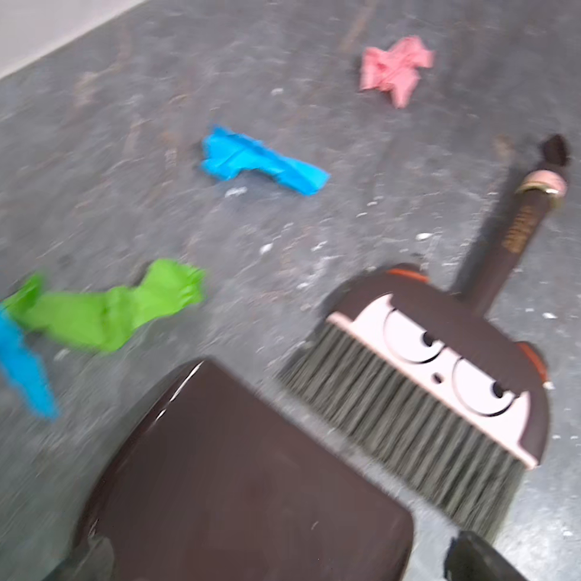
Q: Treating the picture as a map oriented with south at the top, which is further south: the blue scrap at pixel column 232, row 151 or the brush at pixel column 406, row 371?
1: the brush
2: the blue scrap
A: 2: the blue scrap
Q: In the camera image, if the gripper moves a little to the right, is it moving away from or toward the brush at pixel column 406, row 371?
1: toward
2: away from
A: 1: toward
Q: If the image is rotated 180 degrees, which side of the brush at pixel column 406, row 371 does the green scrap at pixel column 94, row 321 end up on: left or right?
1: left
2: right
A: 2: right
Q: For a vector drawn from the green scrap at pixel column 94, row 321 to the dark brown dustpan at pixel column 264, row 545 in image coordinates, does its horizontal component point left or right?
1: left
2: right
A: 2: right
